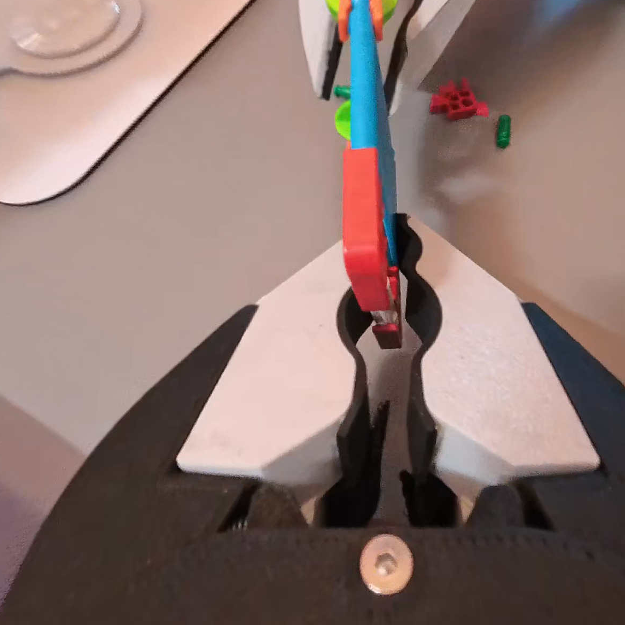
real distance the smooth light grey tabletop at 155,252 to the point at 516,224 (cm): 16.5
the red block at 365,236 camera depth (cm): 7.0
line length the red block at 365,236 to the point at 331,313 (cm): 2.7
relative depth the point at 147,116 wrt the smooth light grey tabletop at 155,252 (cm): 3.4
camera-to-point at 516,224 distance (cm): 17.9
